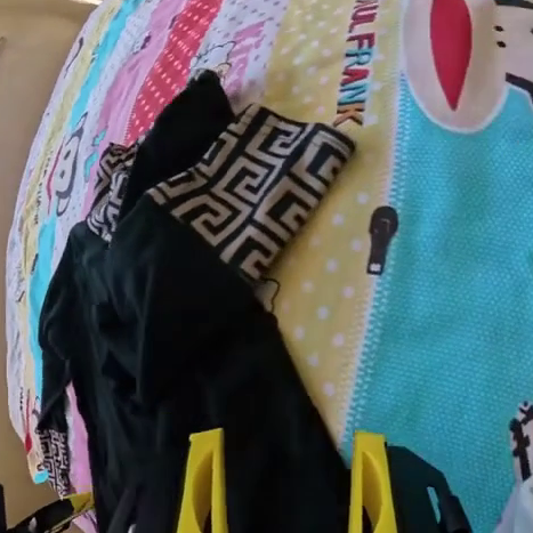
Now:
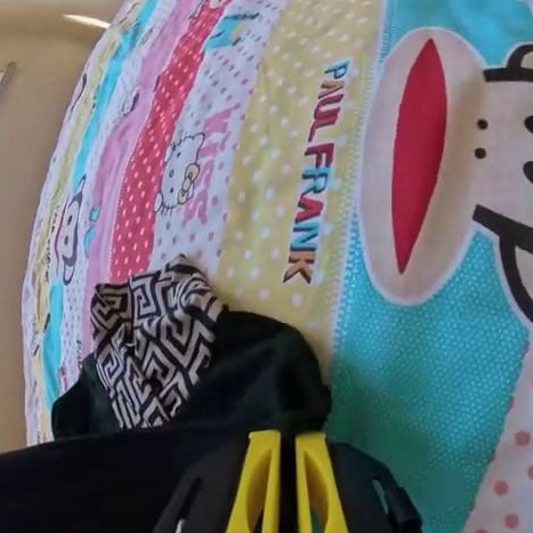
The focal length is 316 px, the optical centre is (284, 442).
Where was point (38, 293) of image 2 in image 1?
[25, 239]
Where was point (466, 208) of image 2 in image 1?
[498, 73]
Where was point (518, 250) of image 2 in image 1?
out of view
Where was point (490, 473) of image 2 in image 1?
out of view
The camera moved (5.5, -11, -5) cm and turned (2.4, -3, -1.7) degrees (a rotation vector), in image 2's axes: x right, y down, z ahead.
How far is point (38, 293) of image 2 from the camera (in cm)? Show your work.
In image 1: (25, 239)
Lens distortion: too large to triangulate
Depth ≈ 68.6 cm
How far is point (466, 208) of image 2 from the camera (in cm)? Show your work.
In image 1: (498, 73)
Lens distortion: too large to triangulate
Depth ≈ 14.1 cm
